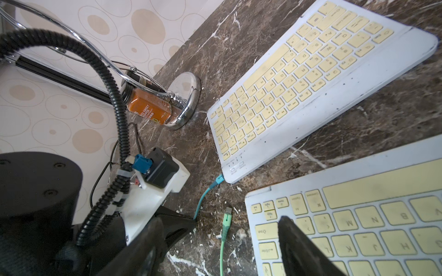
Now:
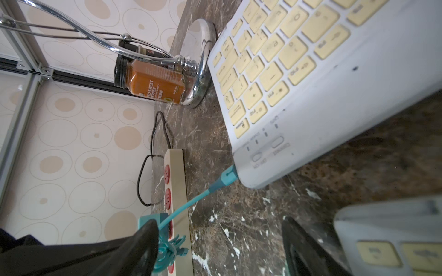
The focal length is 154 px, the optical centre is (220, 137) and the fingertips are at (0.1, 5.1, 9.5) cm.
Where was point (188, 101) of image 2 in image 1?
[170, 125]
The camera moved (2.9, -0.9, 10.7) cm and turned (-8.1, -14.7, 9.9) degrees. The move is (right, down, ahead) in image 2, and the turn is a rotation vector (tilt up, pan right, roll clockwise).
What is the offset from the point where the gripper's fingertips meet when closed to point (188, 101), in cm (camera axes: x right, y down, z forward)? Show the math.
Match in image 1: (170, 125)
Lens distortion: small, but non-square pixels can throw off triangulation
Depth: about 28.3 cm
Right of the camera: about -5.8 cm
Down from the camera: about -6.0 cm
Offset = (right, down, depth) - fingertips = (-5.8, -6.0, 28.3) - (0.1, 5.1, 9.5) = (-5.9, -11.1, 18.8) cm
Between the fingers? no
